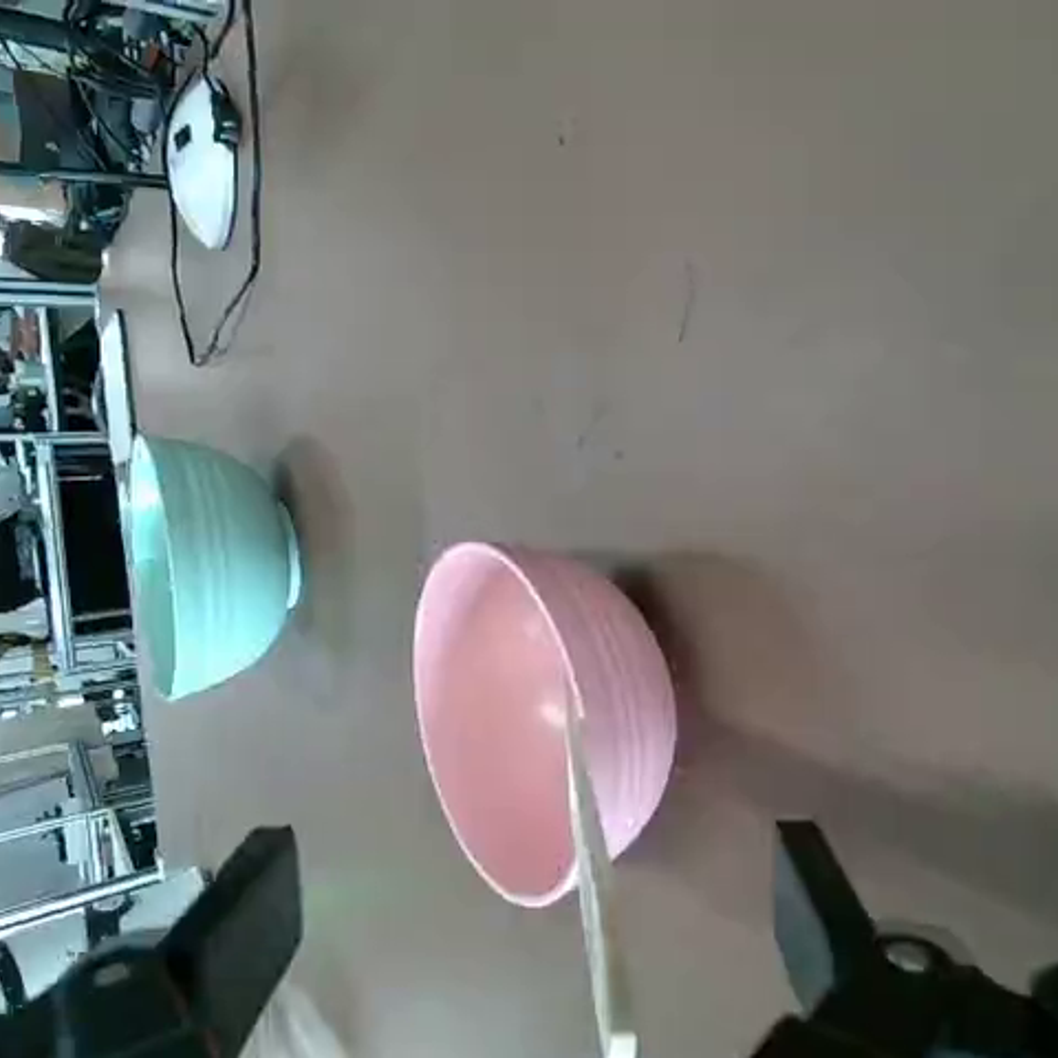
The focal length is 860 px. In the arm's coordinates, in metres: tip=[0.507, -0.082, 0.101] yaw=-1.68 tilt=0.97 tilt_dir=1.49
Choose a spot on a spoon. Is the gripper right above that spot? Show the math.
Spoon: at (587, 840)
Going straight down, the gripper lands at: (905, 714)
Gap right in the picture: about -0.022 m
Gap up in the picture: about -0.019 m
Picture right, in the arm's axes = (cos(yaw), sin(yaw)) = (cos(-1.68), sin(-1.68)) = (-0.109, -0.994)
Picture up, in the arm's axes = (-sin(yaw), cos(yaw)) = (0.994, -0.109)
Move = gap right * picture right + gap up * picture up = -0.022 * (-0.109, -0.994) + (-0.019) * (0.994, -0.109) = (-0.016, 0.024) m
Goal = tip + move = (0.507, -0.082) + (-0.016, 0.024) = (0.491, -0.058) m
Distance to move = sqrt((-0.016)^2 + 0.024^2) = 0.029 m
Lined up (within 0.02 m)? 0.029 >= 0.02, so no
